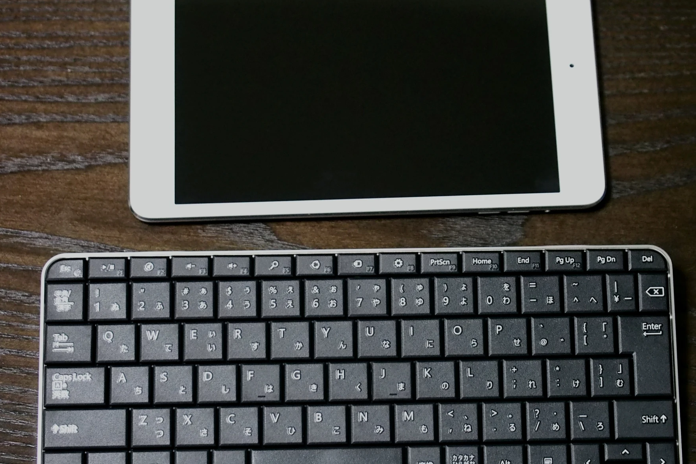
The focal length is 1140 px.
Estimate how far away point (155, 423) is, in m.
0.47
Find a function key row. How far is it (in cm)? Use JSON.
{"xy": [362, 264], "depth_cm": 47.7}
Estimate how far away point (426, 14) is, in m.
0.50
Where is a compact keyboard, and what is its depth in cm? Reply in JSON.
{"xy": [358, 371], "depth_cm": 47.2}
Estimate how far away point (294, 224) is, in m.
0.49
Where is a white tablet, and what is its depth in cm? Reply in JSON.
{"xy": [363, 78], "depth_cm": 49.2}
